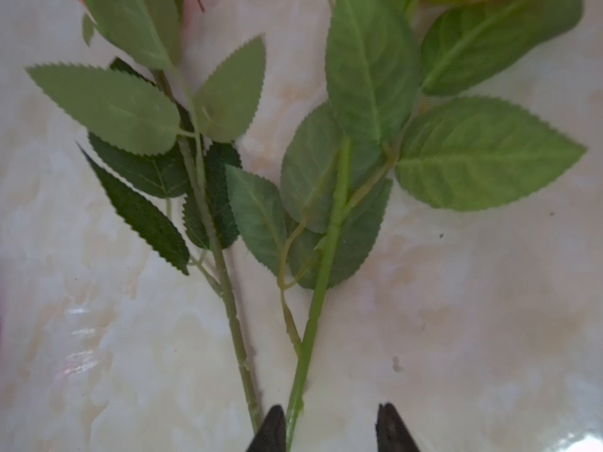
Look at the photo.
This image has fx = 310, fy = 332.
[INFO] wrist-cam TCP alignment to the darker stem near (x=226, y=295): left 4.6 centimeters / up 0.6 centimeters
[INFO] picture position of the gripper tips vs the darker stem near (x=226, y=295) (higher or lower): lower
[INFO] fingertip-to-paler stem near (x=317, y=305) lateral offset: left 0.3 centimeters
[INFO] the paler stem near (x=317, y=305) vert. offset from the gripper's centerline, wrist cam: up 1.3 centimeters
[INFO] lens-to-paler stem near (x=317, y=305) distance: 12.3 centimeters
